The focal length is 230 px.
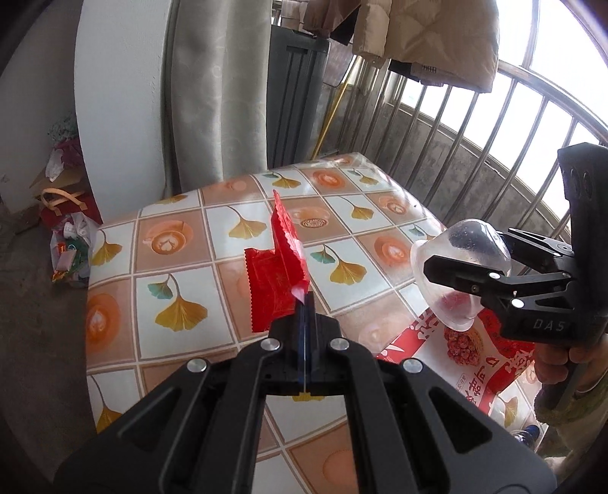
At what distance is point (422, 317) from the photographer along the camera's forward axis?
24.4cm

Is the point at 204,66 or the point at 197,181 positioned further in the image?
the point at 197,181

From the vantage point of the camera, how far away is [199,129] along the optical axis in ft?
1.77

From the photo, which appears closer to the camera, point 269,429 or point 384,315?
point 269,429

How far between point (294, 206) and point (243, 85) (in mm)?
476

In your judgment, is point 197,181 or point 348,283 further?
point 197,181

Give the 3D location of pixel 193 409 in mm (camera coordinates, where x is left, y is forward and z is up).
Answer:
(31, 47, -46)

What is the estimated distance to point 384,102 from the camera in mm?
1208

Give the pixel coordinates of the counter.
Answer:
(182, 243)

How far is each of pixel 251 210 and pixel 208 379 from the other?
0.28 metres

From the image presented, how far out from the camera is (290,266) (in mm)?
120

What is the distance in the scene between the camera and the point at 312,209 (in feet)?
1.17

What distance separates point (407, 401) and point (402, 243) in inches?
12.54

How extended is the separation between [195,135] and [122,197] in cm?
35.2

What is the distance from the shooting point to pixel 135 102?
0.43 meters

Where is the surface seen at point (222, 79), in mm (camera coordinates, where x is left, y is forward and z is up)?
(235, 513, 460)

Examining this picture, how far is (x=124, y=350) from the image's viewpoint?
0.14 metres

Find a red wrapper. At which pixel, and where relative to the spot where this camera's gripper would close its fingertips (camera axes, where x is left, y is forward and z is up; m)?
(276,266), offset (0.016, -0.003, 0.022)

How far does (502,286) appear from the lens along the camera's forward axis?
8.7 cm
